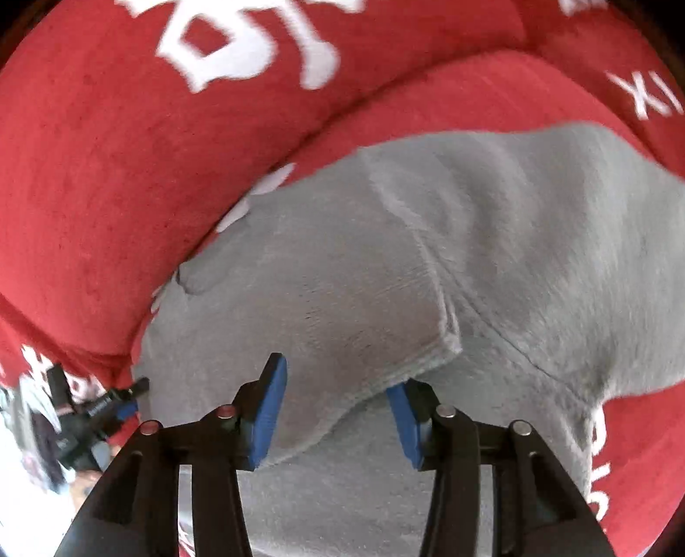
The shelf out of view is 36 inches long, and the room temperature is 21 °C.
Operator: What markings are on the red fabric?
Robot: The red fabric has white printed characters on it.
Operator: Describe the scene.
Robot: A soft gray garment lies partly folded over red fabric printed with white characters. Two black gripper fingers with blue pads reach in from the bottom of the view. Another dark device with a blue part is visible at the lower left.
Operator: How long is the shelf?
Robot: 36 inches
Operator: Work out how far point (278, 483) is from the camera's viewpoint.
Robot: Roughly 15.0 centimetres.
